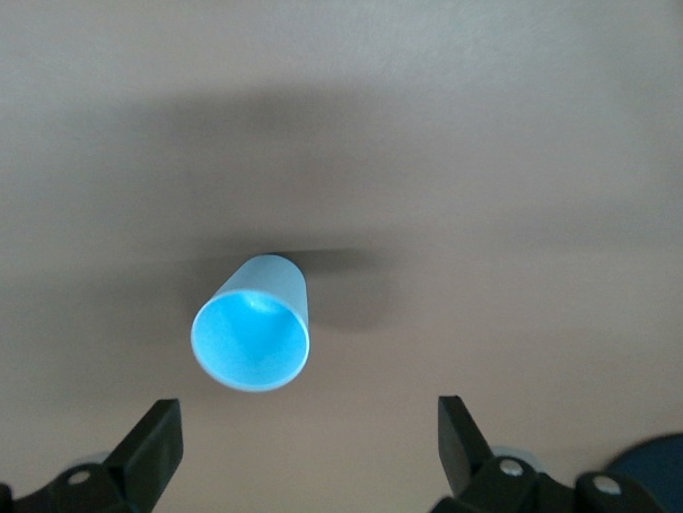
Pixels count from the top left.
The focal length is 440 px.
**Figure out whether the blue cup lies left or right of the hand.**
left

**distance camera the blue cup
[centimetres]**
~34.2 cm

